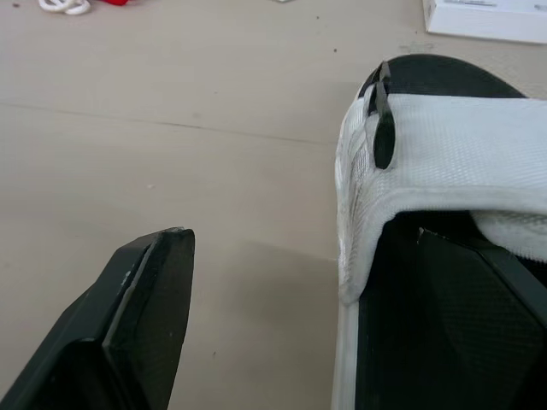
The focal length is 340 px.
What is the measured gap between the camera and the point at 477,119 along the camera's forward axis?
10.3cm

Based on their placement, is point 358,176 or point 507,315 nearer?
point 507,315

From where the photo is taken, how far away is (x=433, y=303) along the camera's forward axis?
81mm

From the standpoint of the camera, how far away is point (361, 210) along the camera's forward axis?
9.5 centimetres

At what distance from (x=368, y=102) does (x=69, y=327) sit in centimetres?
11.0

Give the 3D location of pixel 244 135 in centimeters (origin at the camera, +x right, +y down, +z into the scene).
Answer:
(-1.7, -4.0, 19.1)

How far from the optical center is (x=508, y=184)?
3.27 inches

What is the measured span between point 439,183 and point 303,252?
2.51 inches

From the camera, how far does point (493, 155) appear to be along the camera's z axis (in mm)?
91

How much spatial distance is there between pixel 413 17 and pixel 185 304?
30.0cm

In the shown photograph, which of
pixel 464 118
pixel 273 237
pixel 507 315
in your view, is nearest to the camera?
pixel 507 315

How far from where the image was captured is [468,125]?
101mm

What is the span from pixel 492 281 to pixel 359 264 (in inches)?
1.51

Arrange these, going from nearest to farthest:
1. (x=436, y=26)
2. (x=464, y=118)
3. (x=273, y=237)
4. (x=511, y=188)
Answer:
(x=511, y=188) → (x=464, y=118) → (x=273, y=237) → (x=436, y=26)

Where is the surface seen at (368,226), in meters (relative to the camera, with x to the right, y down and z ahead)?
(0.025, 0.006, 0.091)

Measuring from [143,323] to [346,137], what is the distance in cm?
9.7

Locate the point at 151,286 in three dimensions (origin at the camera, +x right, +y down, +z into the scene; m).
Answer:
(-0.024, 0.016, 0.066)

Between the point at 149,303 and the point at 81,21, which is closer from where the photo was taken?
the point at 149,303

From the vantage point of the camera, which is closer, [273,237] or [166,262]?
[166,262]

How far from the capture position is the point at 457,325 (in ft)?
0.24

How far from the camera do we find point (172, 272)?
0.08 metres

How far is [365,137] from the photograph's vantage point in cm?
10.9
